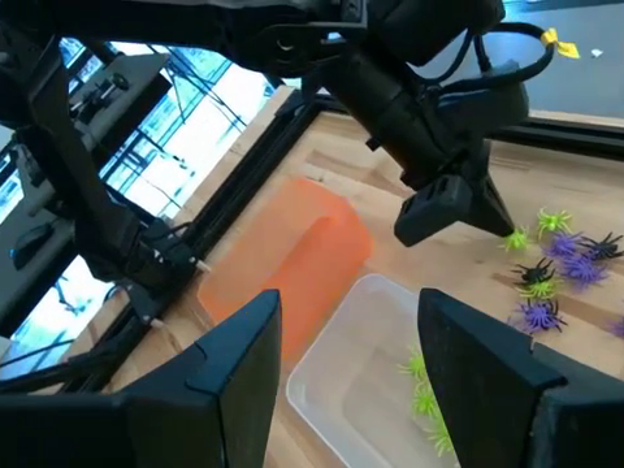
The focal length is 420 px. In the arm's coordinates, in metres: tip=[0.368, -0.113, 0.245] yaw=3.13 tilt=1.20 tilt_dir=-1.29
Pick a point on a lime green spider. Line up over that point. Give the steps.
Lime green spider: pixel (540, 290)
Where the gripper would land: below the picture
Offset right in the picture ≈ 0.026 m
Offset up in the picture ≈ 0.133 m
Picture right, in the arm's axes = (cos(yaw), sin(yaw)) = (cos(3.13), sin(3.13)) = (-1.000, 0.012)
Picture up, in the arm's axes = (-sin(yaw), cos(yaw)) = (-0.012, -1.000)
Move = offset right × picture right + offset up × picture up = 0.026 × (-1.000, 0.012) + 0.133 × (-0.012, -1.000) = (-0.028, -0.133) m
New position = tip + move = (0.368, -0.113) + (-0.028, -0.133) = (0.340, -0.246) m
Length of the move = √((-0.028)² + (-0.133)²) = 0.136 m
Lined up already (within 0.02 m)? 0.136 ≥ 0.02, so no
